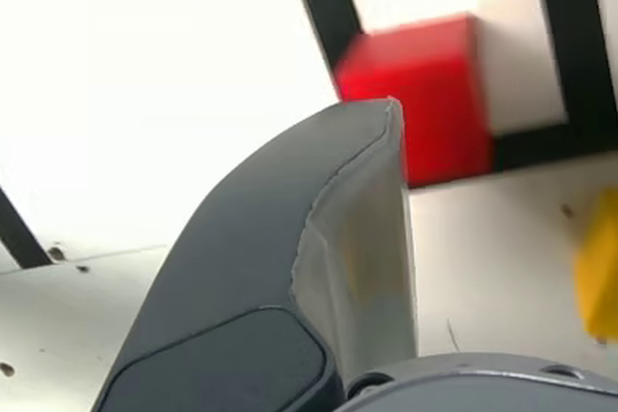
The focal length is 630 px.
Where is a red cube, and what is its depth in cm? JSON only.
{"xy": [423, 65], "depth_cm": 18.3}
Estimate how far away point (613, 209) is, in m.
0.225
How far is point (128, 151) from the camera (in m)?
0.264
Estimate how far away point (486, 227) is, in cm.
25.5
